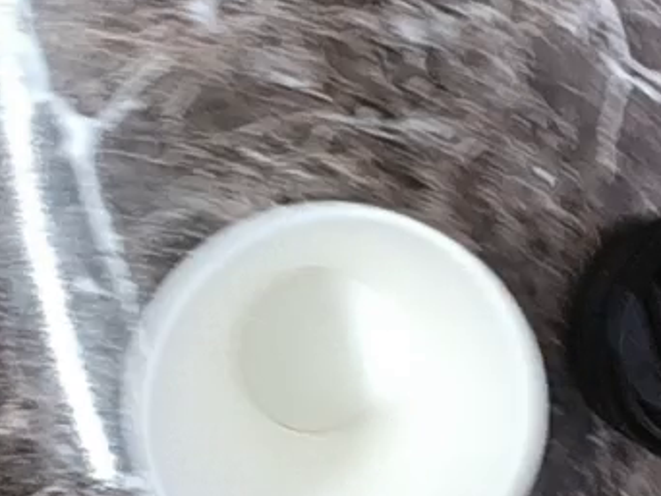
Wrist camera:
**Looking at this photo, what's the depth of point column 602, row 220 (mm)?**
Its depth is about 252 mm.

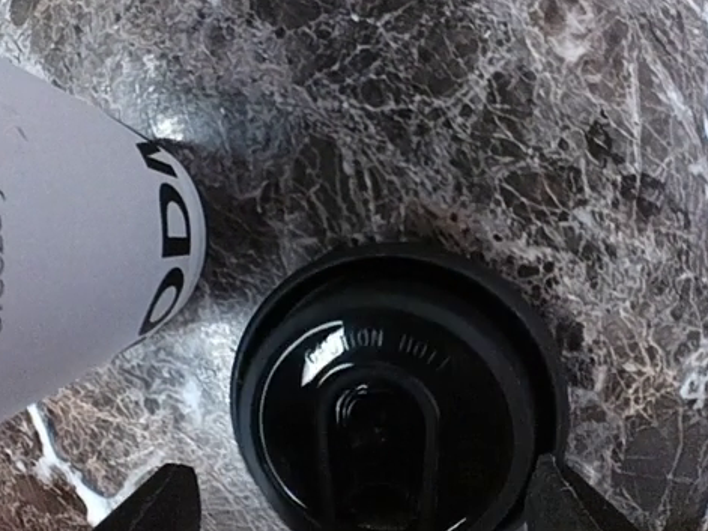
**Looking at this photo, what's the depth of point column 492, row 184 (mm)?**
Its depth is about 130 mm.

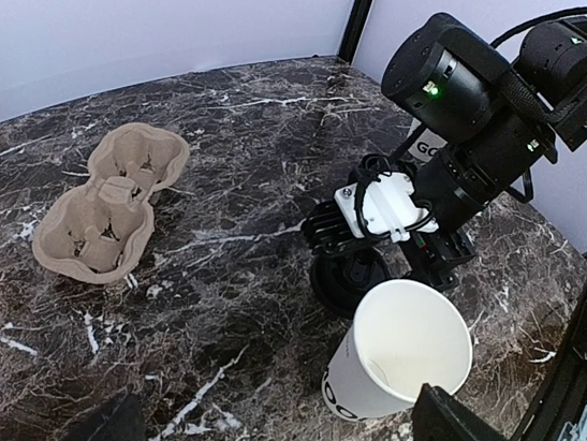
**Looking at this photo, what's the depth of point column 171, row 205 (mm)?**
Its depth is about 389 mm.

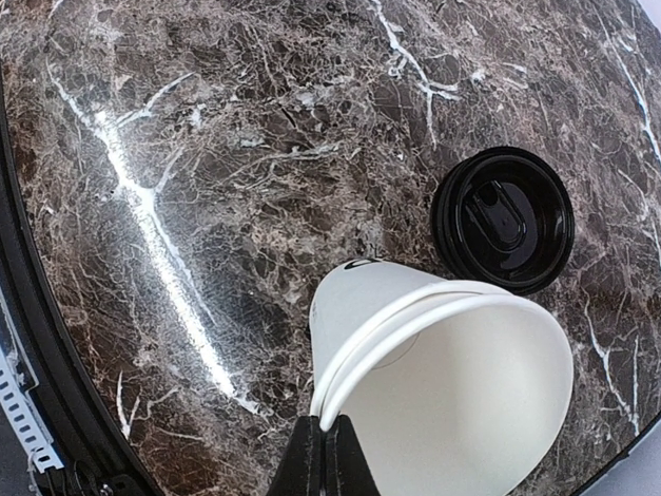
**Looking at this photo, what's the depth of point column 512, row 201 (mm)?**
Its depth is about 209 mm.

